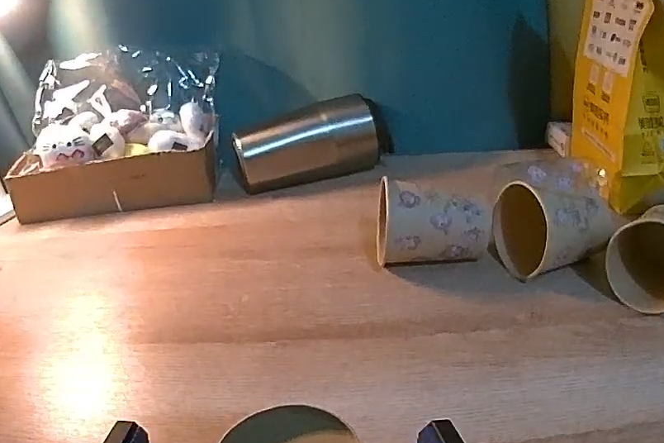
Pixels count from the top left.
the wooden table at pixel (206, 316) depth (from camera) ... 38.6 centimeters
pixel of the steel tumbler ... (307, 154)
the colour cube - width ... not in view
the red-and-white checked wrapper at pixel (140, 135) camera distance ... red-and-white checked wrapper not found
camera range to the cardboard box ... 54.1 centimeters
